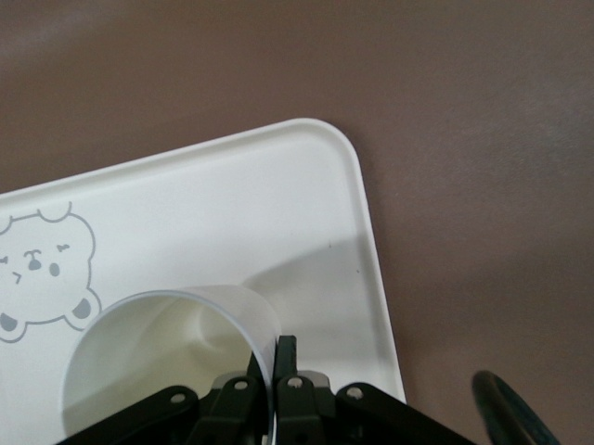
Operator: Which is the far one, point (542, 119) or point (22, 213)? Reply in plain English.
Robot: Of point (542, 119) and point (22, 213), the more remote from the camera is point (22, 213).
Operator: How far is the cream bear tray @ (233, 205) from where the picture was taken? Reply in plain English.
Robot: Relative to the camera, the cream bear tray @ (233, 205) sits at a depth of 20.9 cm.
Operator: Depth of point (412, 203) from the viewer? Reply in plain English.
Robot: Point (412, 203) appears at a camera distance of 19.7 cm.
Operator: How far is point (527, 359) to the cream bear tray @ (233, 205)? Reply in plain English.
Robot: Point (527, 359) and the cream bear tray @ (233, 205) are 18.2 cm apart.
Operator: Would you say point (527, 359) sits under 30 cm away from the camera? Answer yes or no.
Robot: Yes.
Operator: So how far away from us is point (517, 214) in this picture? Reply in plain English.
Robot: The distance between the lens and point (517, 214) is 18.8 cm.
